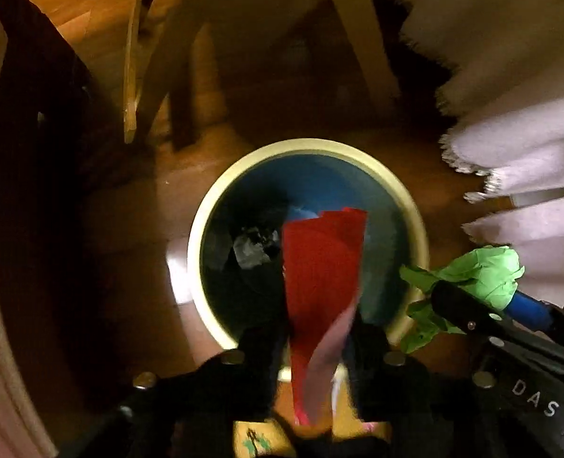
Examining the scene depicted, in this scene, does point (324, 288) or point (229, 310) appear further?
point (229, 310)

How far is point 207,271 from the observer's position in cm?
28.8

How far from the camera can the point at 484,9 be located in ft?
0.972

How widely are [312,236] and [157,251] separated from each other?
0.464 metres

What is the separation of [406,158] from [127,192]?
1.818 feet

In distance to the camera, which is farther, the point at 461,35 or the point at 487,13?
the point at 461,35

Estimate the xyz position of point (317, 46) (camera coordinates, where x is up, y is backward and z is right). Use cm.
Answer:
(41.2, -56.1, 7.2)

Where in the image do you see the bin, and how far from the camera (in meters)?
(310, 151), 0.288 meters

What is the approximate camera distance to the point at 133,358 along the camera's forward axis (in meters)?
0.474

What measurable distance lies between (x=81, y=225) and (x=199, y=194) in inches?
10.28

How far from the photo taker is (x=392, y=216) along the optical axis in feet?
1.024

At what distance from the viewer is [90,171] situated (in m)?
0.496

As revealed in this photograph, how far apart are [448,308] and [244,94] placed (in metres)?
0.535

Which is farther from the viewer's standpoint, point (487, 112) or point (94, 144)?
point (94, 144)

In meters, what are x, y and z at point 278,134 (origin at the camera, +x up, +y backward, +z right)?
(0.178, -0.533, -0.009)

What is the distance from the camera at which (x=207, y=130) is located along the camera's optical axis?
0.524 metres

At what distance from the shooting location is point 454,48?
44.7cm

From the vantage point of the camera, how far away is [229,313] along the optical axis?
0.310 meters
